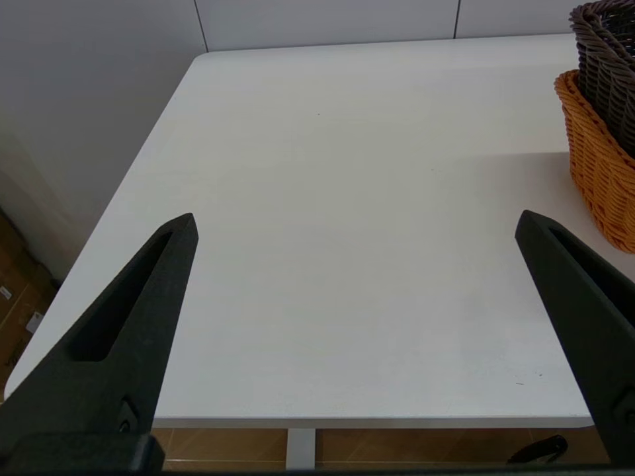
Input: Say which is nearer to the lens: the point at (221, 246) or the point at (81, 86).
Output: The point at (221, 246).
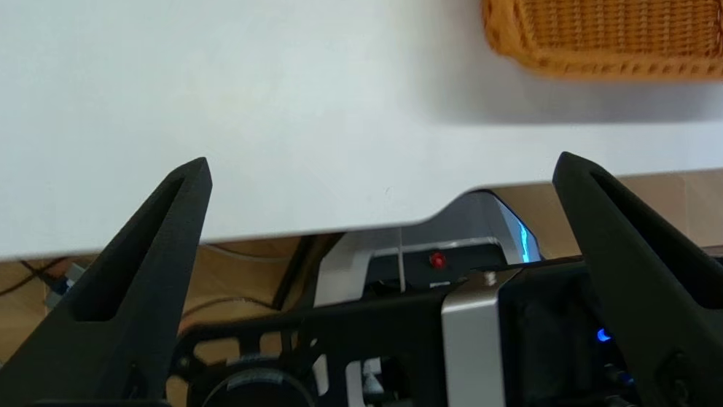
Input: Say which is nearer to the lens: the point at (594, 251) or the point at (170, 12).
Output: The point at (594, 251).
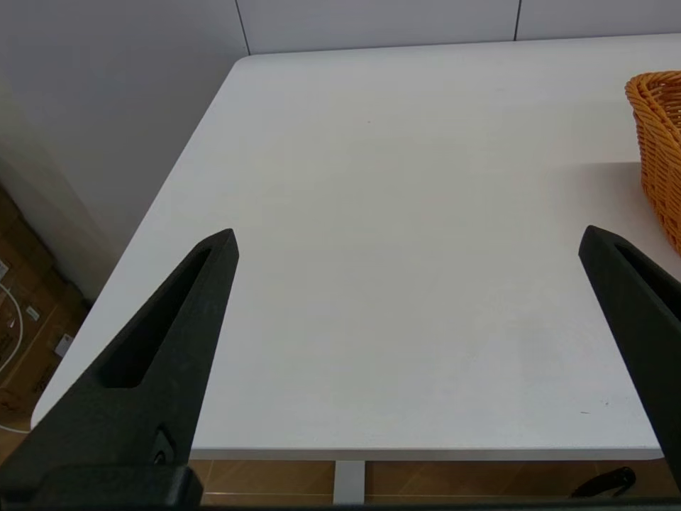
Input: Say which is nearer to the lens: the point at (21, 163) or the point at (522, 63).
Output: The point at (522, 63).
